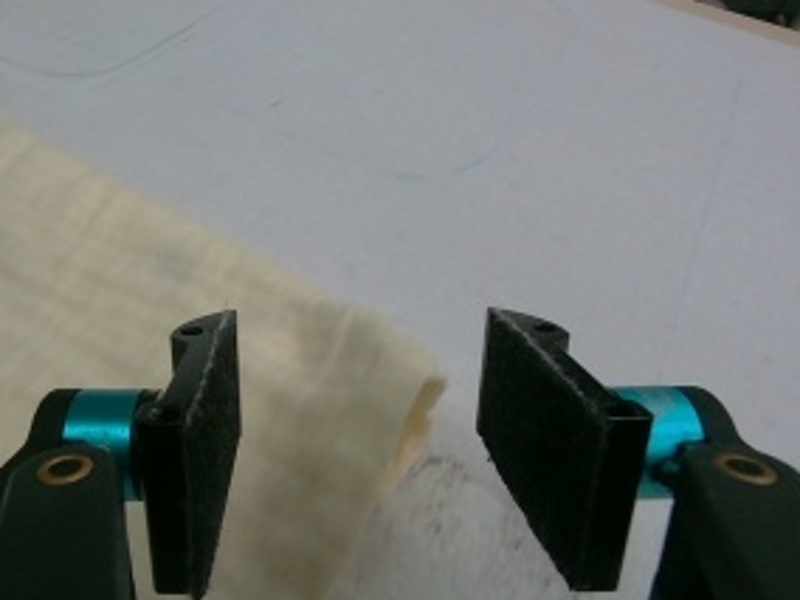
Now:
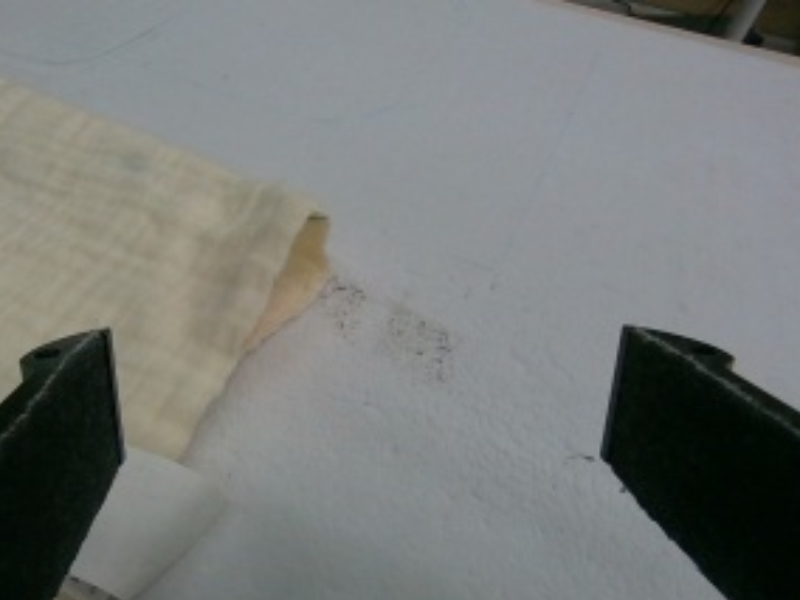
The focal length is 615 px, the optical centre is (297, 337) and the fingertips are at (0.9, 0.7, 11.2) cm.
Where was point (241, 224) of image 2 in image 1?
[325, 380]
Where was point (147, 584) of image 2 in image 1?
out of view
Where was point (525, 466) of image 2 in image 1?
out of view
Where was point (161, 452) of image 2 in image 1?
out of view
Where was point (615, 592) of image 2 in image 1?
out of view
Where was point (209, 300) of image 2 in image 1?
[285, 502]
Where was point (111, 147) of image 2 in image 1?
[143, 241]
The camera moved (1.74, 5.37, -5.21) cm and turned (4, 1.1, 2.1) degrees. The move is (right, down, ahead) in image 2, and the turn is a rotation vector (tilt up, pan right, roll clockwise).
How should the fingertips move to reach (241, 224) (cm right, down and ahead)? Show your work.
Match in image 1: (325, 380)
Lens distortion: small
Corrected for the turn = (325, 380) rotated by (-4, -1.1, -2.1) degrees = (316, 423)
Disparity in y = 423 - 224 = 199 px
Pixels from centre = 423 - 337 = 86 px
Depth = (focal length * move down - pixels from centre * move ahead) / disparity = (615 * 5.37 - 86 * (-5.21)) / 199 = (3302.55 - (-448.06)) / 199 = 3750.61 / 199 = 18.8 cm
Right of the camera = (x - centre x) * depth / focal length = (241 - 297) * 18.8 / 615 = -1.7 cm
Down from the camera = (y - centre y) * depth / focal length = (224 - 337) * 18.8 / 615 = -3.5 cm
Offset = (right, down, depth) - fingertips = (-1.7, -3.5, 18.8) - (0.9, 0.7, 11.2) = (-2.6, -4.2, 7.6) cm
Would the fingertips close on that exact spot? no
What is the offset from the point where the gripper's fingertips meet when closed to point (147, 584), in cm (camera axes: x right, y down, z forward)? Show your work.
Match in image 1: out of view, so can't triangulate
Depth ~ 12.9 cm
Right of the camera = (x - centre x) * depth / focal length = (147 - 297) * 12.9 / 615 = -3.1 cm
Down from the camera = (y - centre y) * depth / focal length = (584 - 337) * 12.9 / 615 = 5.2 cm
Offset = (right, down, depth) - fingertips = (-3.1, 5.2, 12.9) - (0.9, 0.7, 11.2) = (-4.0, 4.5, 1.7) cm
Would the fingertips close on that exact spot? no
